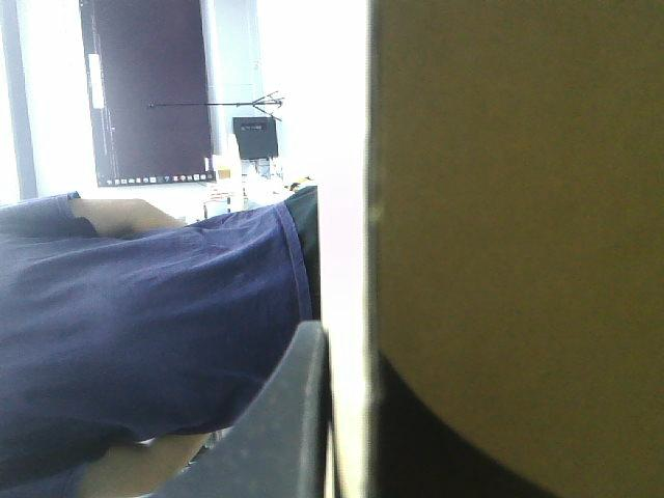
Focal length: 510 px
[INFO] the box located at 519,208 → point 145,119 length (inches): 184
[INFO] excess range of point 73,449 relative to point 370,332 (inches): 24
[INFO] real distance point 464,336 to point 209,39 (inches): 185
